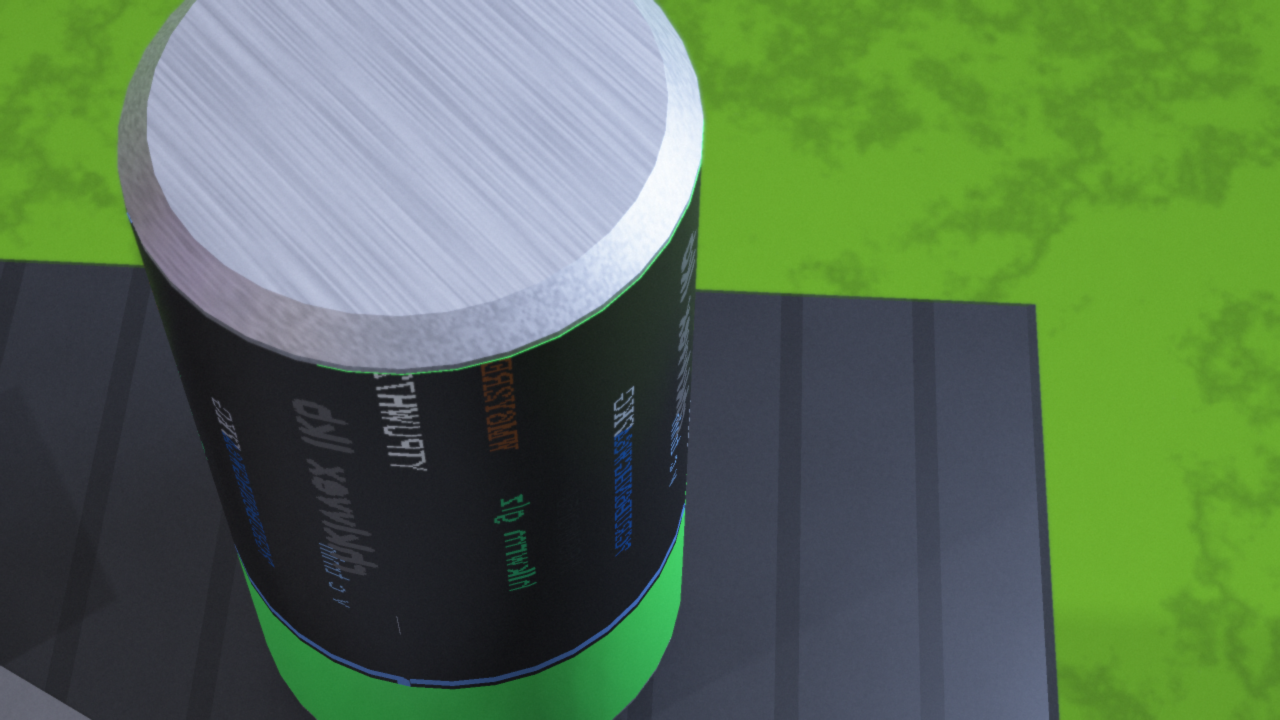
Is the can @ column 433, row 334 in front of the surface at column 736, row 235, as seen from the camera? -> Yes.
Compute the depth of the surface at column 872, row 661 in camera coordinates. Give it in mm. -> About 341 mm from the camera.
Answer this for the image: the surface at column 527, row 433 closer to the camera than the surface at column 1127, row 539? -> Yes.
